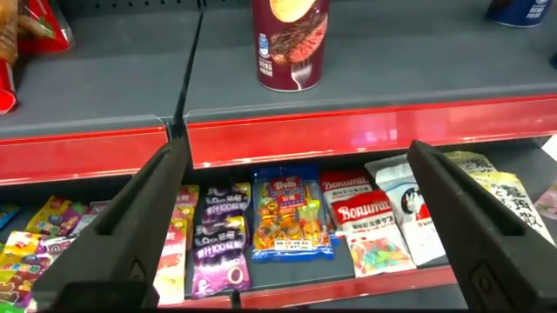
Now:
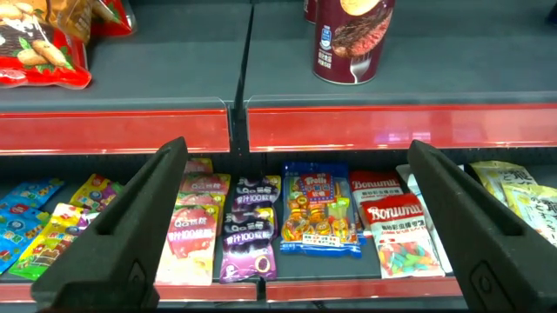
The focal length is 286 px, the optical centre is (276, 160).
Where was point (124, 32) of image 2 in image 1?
[61, 47]
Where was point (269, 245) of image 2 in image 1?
[241, 255]
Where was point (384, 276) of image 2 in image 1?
[357, 275]
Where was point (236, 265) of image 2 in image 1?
[208, 279]
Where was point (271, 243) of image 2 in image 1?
[243, 253]
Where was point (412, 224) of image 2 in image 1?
[381, 221]
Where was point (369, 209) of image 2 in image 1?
[339, 210]
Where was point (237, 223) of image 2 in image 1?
[207, 234]
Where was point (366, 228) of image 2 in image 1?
[338, 228]
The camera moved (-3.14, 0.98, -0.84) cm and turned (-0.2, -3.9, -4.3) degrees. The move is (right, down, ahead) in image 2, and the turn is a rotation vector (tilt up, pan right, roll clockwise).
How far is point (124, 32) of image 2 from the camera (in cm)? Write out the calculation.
Same point in image 1: (61, 47)
Lens distortion: small
Without the rotation = (61, 47) rotated by (0.2, 3.9, 4.3) degrees = (98, 37)
Shift in x = 98 − 124 = -26 px
Pixels from centre = 98 − 276 = -178 px
Depth = (focal length × move right − pixels from centre × move ahead) ÷ shift = (286 × (-3.14) − (-178) × (-0.84)) ÷ (-26) = (-898.04 − 149.52) ÷ (-26) = -1047.56 ÷ (-26) = 40.3 cm
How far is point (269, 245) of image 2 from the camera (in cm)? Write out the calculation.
Same point in image 1: (241, 255)
Lens distortion: small
Without the rotation = (241, 255) rotated by (0.2, 3.9, 4.3) degrees = (254, 251)
Shift in x = 254 − 269 = -15 px
Pixels from centre = 254 − 276 = -22 px
Depth = (focal length × move right − pixels from centre × move ahead) ÷ shift = (286 × (-3.14) − (-22) × (-0.84)) ÷ (-15) = (-898.04 − 18.48) ÷ (-15) = -916.52 ÷ (-15) = 61.1 cm
